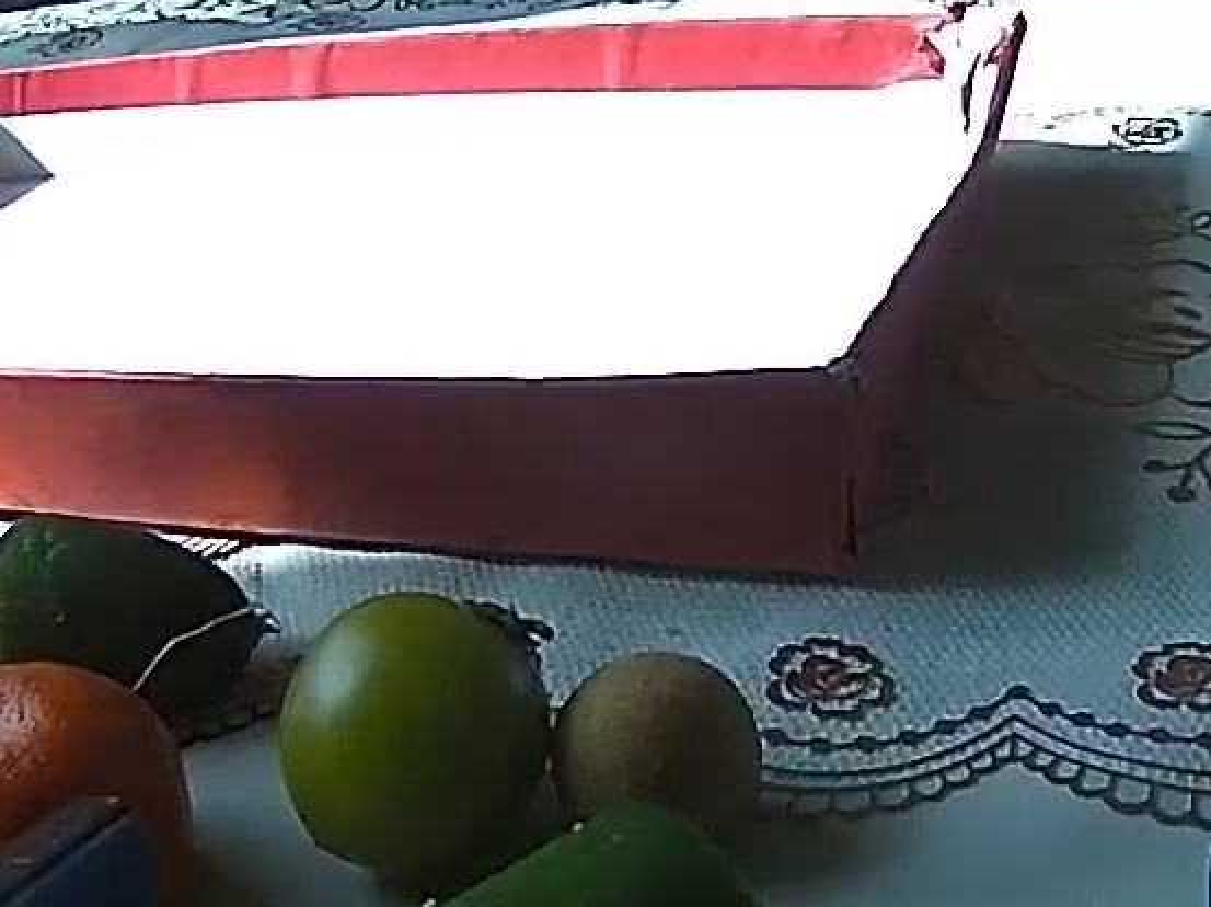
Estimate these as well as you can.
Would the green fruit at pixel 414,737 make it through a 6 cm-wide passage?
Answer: yes
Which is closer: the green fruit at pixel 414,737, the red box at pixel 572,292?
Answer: green fruit
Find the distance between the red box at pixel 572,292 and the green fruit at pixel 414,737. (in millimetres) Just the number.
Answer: 175
